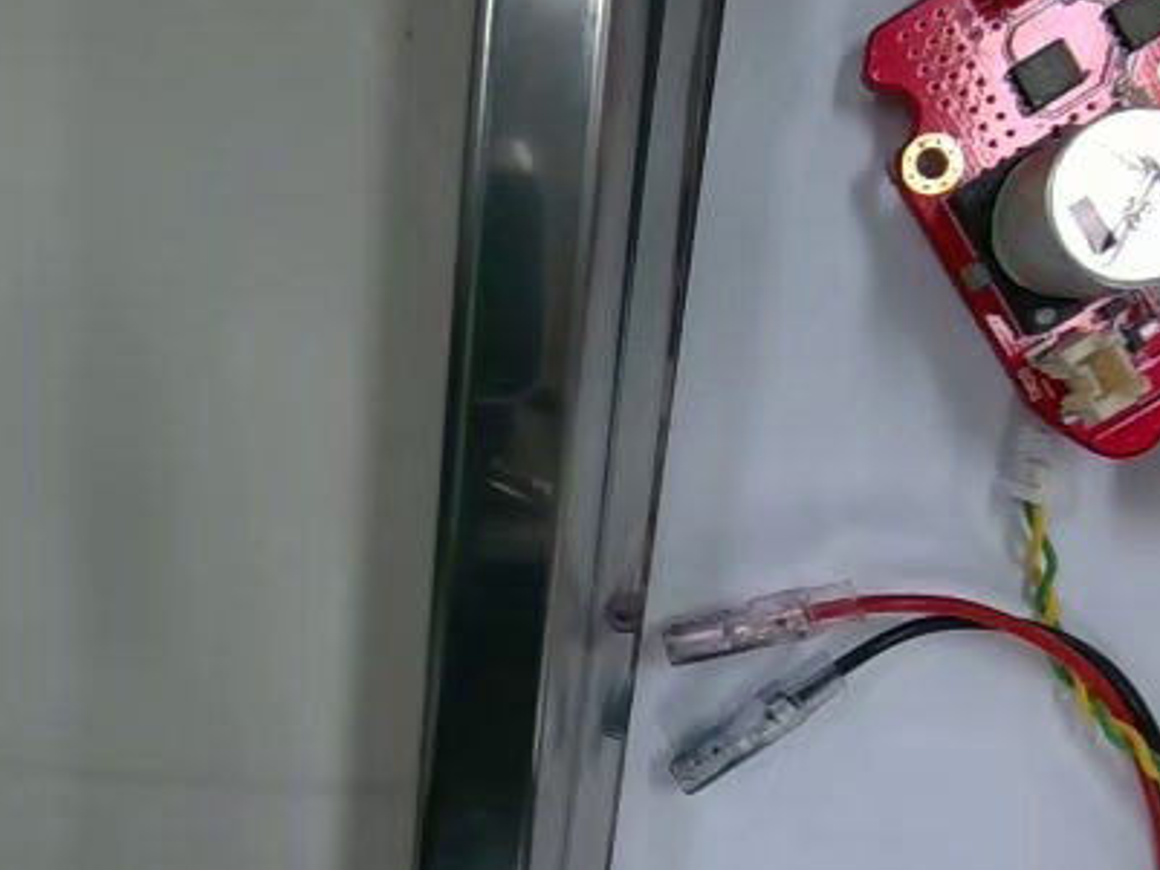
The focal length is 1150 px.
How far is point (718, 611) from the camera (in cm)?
13.3
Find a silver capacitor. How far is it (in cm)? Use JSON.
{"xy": [1106, 206], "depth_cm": 9.7}
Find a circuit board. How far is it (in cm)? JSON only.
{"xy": [979, 76], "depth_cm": 11.2}
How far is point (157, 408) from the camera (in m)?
0.128
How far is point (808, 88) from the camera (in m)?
0.118
